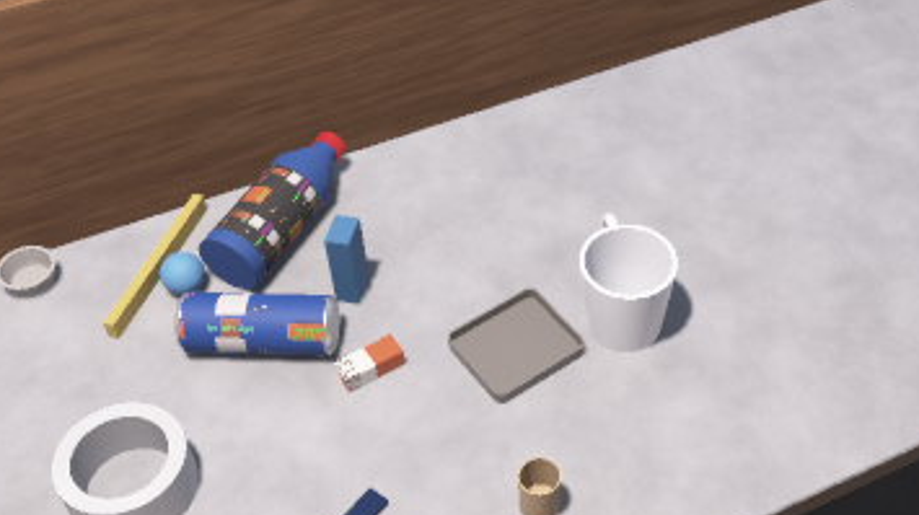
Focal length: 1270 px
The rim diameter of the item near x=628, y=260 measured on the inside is 7.7 cm.
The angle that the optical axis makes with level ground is 49°.
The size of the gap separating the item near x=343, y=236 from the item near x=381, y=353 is 5.9 cm.
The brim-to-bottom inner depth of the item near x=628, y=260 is 8.5 cm.
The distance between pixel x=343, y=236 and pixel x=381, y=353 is 10.7 cm.
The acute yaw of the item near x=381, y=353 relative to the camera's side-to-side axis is 32°.
